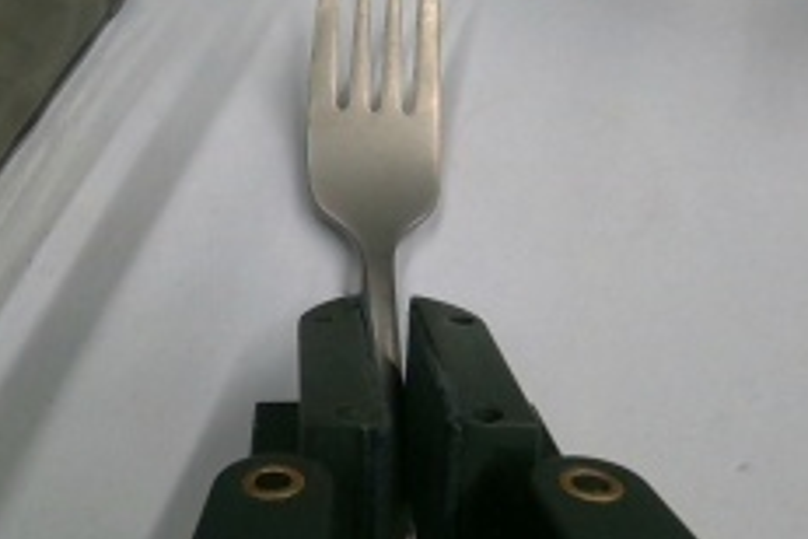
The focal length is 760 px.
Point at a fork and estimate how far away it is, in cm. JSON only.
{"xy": [372, 127], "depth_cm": 13.1}
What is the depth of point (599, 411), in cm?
11.7
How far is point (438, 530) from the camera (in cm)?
7.6
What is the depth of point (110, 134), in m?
0.138
